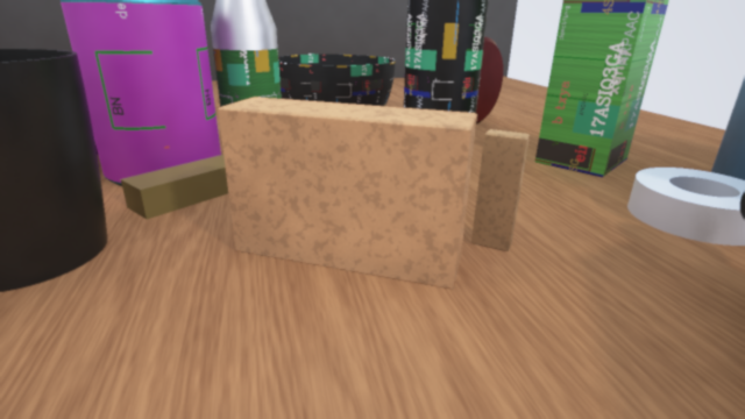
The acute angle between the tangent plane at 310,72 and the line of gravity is 2°.
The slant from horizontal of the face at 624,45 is 90°.
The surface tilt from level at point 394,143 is 90°.
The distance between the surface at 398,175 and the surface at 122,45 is 18 cm.
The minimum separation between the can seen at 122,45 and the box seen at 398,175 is 8 cm.
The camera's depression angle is 24°.
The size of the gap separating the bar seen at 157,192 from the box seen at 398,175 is 5 cm.
